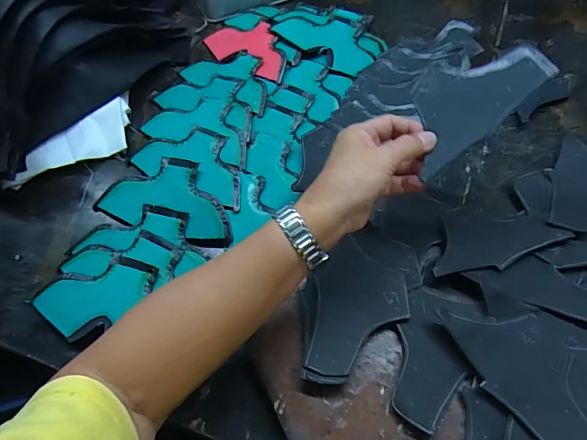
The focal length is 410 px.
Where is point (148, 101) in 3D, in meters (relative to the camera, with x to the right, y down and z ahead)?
(-0.201, -0.165, 0.565)

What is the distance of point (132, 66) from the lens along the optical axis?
0.548 meters

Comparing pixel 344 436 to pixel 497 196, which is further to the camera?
pixel 497 196

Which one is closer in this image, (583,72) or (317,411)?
(317,411)

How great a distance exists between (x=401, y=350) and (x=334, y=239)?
0.118 meters

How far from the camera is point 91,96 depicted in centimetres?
51.8

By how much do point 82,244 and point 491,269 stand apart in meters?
0.424

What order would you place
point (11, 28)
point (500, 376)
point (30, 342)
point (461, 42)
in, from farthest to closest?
point (461, 42), point (11, 28), point (30, 342), point (500, 376)

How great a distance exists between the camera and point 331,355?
0.345 metres

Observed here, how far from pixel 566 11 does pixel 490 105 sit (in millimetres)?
404

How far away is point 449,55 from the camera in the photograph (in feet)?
1.689

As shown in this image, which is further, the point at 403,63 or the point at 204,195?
the point at 403,63

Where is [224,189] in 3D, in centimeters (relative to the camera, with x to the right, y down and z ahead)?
(-7.7, -3.4, 44.9)

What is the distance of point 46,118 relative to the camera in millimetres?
485

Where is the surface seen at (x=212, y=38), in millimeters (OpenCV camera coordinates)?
(-123, -277, 621)

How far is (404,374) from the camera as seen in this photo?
336 millimetres

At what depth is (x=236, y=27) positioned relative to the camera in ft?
2.049

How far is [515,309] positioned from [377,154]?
184 mm

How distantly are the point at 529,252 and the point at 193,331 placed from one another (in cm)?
32.4

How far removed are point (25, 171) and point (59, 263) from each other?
13.4 centimetres

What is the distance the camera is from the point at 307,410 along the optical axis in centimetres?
33.5

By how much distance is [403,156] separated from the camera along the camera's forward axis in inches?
13.03

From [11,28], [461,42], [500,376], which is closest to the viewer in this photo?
[500,376]
